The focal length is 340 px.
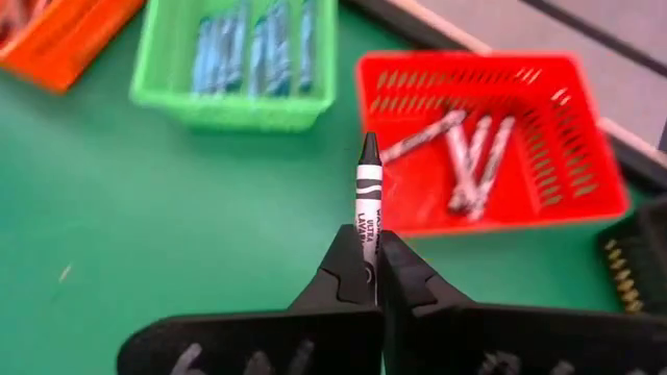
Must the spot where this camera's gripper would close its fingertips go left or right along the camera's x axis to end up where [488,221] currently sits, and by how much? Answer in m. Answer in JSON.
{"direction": "right", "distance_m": 0.096}

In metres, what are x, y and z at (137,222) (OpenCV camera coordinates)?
(-0.134, 0.023, 0.226)

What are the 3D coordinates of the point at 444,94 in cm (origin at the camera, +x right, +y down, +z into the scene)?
(7.7, -6.7, 24.0)

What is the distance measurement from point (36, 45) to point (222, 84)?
114 mm

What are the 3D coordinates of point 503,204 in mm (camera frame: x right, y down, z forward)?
(120, 11, 241)

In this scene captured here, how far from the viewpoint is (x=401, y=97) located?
0.786 feet

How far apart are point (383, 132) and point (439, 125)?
0.041 m

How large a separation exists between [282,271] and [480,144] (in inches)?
6.59

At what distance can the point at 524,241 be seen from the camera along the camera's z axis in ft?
0.772

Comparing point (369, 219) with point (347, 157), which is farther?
point (347, 157)

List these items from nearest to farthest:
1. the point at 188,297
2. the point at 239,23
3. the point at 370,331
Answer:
the point at 370,331 → the point at 188,297 → the point at 239,23

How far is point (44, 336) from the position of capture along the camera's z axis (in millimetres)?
200

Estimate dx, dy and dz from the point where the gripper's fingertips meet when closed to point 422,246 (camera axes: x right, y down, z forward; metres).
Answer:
(0.048, 0.021, 0.121)

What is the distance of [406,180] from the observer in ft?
0.799

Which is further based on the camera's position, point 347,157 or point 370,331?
point 347,157

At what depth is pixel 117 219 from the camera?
0.226m

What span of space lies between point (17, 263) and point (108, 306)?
0.070 meters

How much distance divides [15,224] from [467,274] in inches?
11.99

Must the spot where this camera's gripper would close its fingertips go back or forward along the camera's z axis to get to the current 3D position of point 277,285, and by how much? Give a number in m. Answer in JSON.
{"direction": "forward", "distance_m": 0.103}

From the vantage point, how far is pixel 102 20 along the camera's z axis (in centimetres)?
24.4

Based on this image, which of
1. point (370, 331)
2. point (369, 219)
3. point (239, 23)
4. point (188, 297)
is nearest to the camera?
point (370, 331)

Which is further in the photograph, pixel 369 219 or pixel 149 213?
pixel 149 213

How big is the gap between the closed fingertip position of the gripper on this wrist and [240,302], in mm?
132

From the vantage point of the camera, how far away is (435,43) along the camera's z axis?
0.281 metres

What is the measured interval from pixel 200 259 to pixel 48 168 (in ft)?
0.441

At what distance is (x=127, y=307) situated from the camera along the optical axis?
0.678 feet

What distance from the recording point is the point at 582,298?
224 millimetres
